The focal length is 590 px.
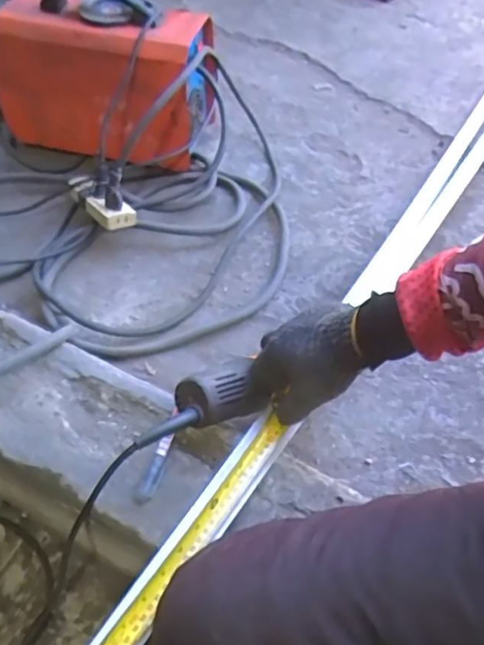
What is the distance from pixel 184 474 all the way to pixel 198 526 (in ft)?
0.23

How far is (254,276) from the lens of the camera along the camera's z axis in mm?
866

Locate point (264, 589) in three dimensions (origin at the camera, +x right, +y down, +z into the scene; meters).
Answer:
(0.015, 0.181, 0.391)

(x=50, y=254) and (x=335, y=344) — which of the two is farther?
(x=50, y=254)

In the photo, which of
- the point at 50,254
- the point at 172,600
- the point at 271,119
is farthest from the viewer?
the point at 271,119

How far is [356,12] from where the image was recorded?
1.33 m

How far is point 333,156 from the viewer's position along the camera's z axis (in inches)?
40.75

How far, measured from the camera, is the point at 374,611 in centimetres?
37.6

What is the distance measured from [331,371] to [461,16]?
1.16 m

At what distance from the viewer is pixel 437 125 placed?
1095 mm

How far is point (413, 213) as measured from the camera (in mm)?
929

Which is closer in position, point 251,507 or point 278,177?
point 251,507

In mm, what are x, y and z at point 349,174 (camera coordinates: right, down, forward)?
(181, -246, 1006)

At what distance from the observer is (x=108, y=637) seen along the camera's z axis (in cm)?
43.7

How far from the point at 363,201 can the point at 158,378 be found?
45.9 cm

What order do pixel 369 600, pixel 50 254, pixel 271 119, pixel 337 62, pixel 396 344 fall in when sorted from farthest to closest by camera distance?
1. pixel 337 62
2. pixel 271 119
3. pixel 50 254
4. pixel 396 344
5. pixel 369 600

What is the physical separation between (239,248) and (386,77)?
526mm

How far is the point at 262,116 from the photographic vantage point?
107.5 cm

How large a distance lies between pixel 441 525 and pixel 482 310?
6.26 inches

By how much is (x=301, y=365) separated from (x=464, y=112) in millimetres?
819

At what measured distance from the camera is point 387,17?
130.5 cm

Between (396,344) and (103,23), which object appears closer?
(396,344)

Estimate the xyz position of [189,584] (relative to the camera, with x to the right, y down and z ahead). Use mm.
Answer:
(-38, 189, 418)
